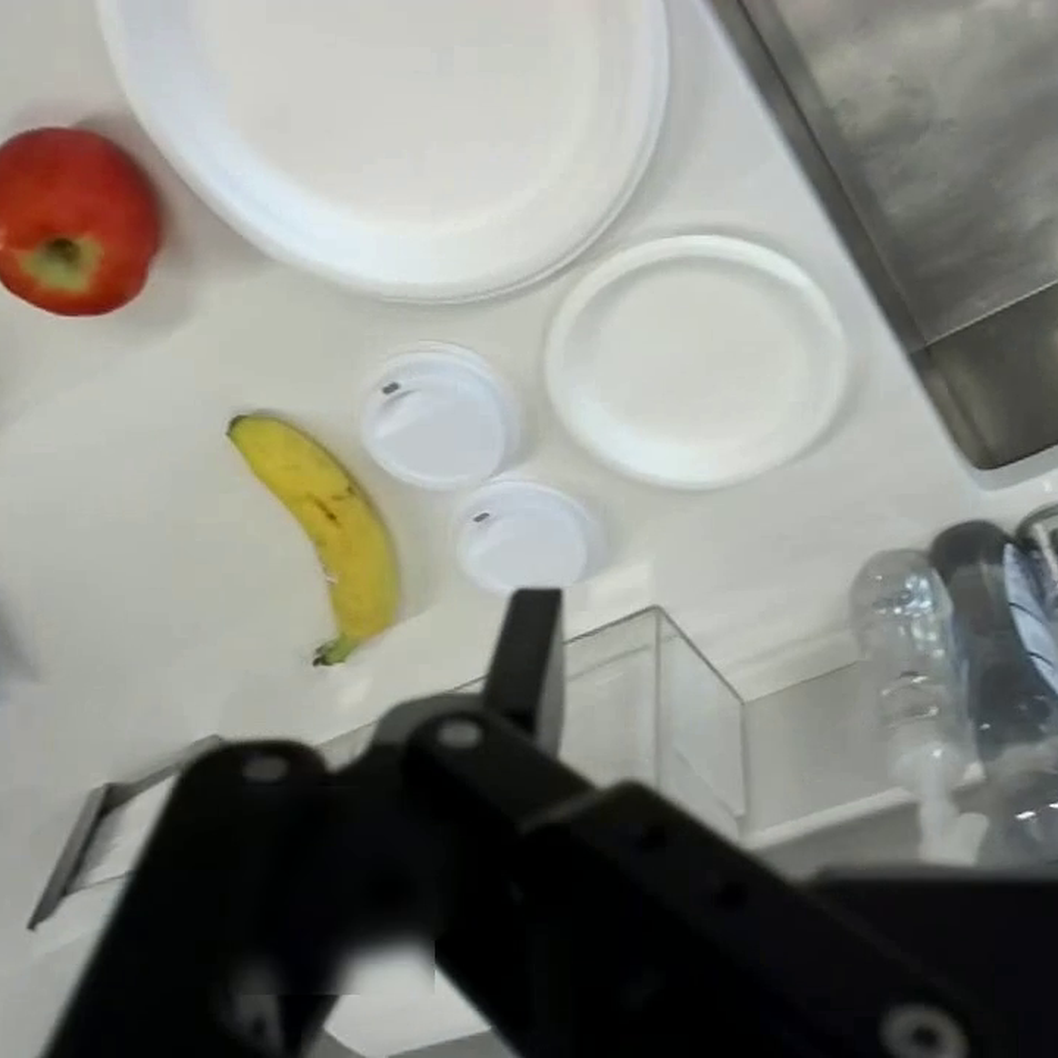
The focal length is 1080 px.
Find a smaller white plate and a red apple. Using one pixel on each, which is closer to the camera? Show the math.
Smaller white plate: pixel (698, 360), depth ≈ 53.8 cm
Red apple: pixel (66, 222), depth ≈ 43.1 cm
Depths: 43.1 < 53.8
Answer: red apple
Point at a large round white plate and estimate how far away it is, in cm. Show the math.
Location: (385, 131)
Opposite edges: (163, 151), (654, 151)
Size in pixels = 654 - 163 = 491 px
True size ≈ 20.7 cm
Distance from the camera = focal length × true size / size in pixels = 1080 × 20.7 / 491 = 45.5 cm
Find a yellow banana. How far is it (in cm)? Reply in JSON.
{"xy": [328, 531], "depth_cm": 58.9}
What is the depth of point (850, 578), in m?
0.638
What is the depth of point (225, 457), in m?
0.586
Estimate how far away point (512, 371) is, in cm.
54.7
